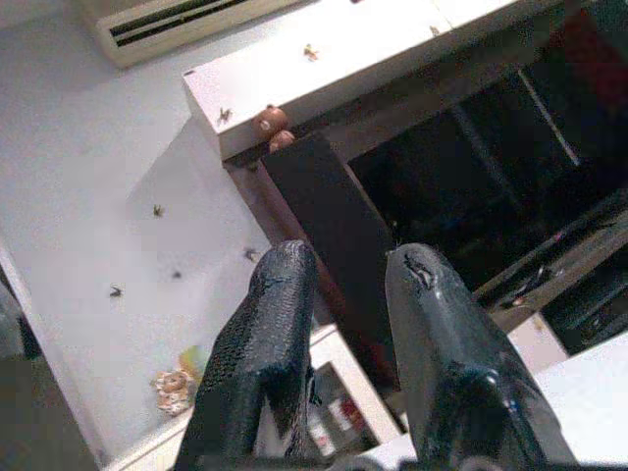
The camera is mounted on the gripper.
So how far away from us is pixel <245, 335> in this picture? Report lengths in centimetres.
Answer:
Approx. 6.4 centimeters.
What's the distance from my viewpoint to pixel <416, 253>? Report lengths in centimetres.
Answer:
Approx. 8.5 centimeters.
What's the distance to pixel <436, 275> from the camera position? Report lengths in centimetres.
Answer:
Approx. 7.7 centimeters.
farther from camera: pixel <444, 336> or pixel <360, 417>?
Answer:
Pixel <360, 417>.
